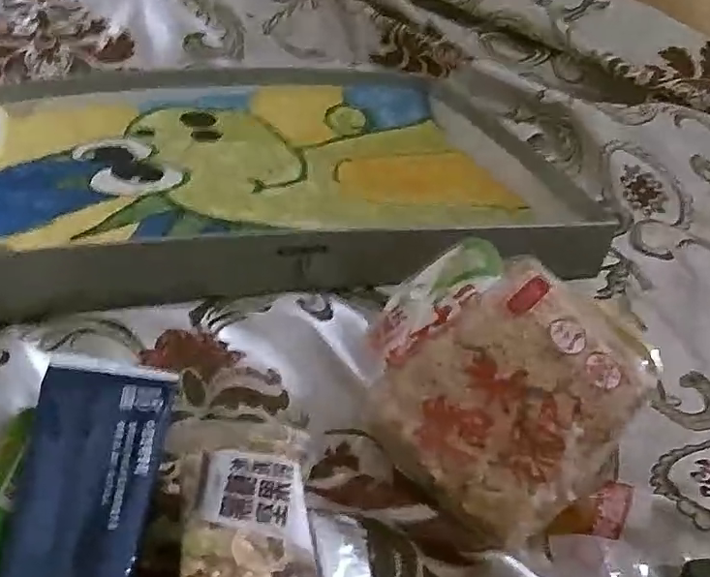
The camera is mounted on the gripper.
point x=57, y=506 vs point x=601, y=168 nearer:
point x=57, y=506
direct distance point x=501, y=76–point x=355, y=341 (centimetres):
36.0
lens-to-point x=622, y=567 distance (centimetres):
22.8
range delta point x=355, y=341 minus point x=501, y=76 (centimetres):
-27.0
